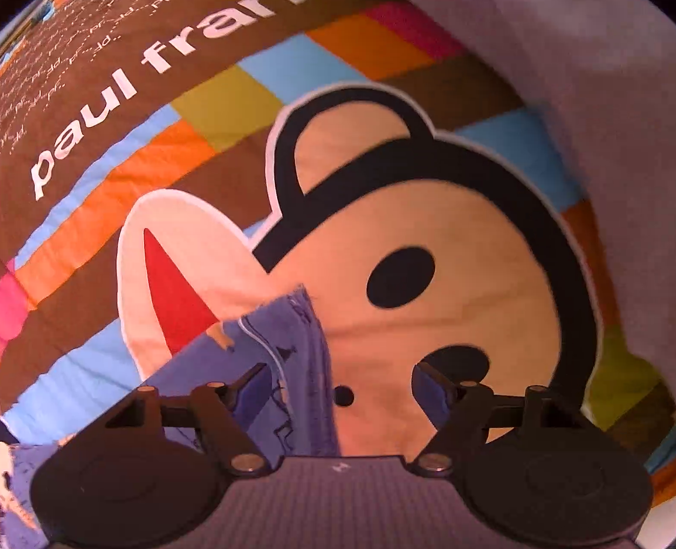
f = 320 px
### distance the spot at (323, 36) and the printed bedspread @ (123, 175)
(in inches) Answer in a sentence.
The 3D distance between the spot at (323, 36) and the printed bedspread @ (123, 175) comes to 7.9 inches.

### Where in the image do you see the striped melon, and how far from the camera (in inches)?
There isn't a striped melon in this view.

